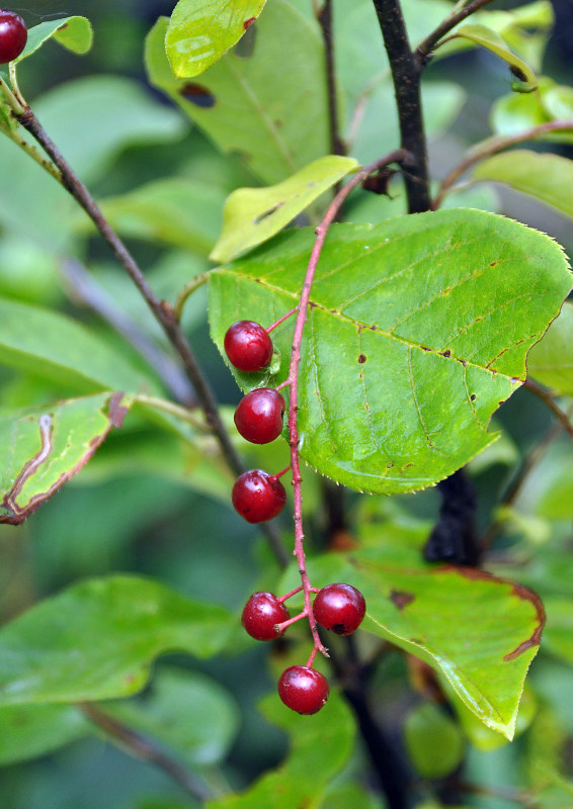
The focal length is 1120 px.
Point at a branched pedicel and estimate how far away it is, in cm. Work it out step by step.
Pixel: (272, 493)
Endpoints: (293, 708), (337, 194)
Span in the image = √((337 - 293)² + (708 - 194)²) = 516 px
Actual span ≈ 7.9 cm
Distance from the camera = focal length · actual span / span in the image = 1120 · 7.9 / 516 = 17.1 cm
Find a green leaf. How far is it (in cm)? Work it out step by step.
Pixel: (445, 621)
Endpoints: (328, 554), (524, 673)
Span in the image = √((524 - 328)² + (673 - 554)²) = 229 px
Actual span ≈ 4.0 cm
Distance from the camera = focal length · actual span / span in the image = 1120 · 4.0 / 229 = 19.6 cm
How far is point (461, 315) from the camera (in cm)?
17.1
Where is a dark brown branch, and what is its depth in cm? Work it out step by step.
Pixel: (152, 301)
Endpoints: (30, 111), (285, 560)
Span in the image = √((285 - 30)² + (560 - 111)²) = 516 px
Actual span ≈ 9.3 cm
Distance from the camera = focal length · actual span / span in the image = 1120 · 9.3 / 516 = 20.2 cm
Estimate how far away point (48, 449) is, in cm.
19.5
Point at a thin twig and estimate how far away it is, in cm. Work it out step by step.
Pixel: (296, 371)
Endpoints: (316, 646), (356, 173)
Span in the image = √((356 - 316)² + (646 - 173)²) = 475 px
Actual span ≈ 7.6 cm
Distance from the camera = focal length · actual span / span in the image = 1120 · 7.6 / 475 = 17.9 cm
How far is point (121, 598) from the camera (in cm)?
26.2
